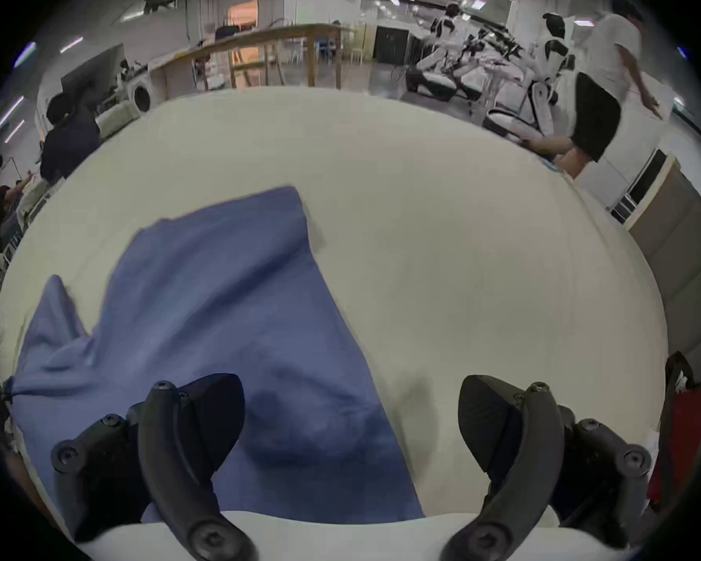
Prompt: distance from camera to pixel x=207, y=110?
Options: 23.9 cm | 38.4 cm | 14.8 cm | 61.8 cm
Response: 38.4 cm

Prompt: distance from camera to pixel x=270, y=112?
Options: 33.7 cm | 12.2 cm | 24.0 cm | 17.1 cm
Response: 33.7 cm

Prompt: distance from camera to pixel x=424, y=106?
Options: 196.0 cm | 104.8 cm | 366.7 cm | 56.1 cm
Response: 196.0 cm

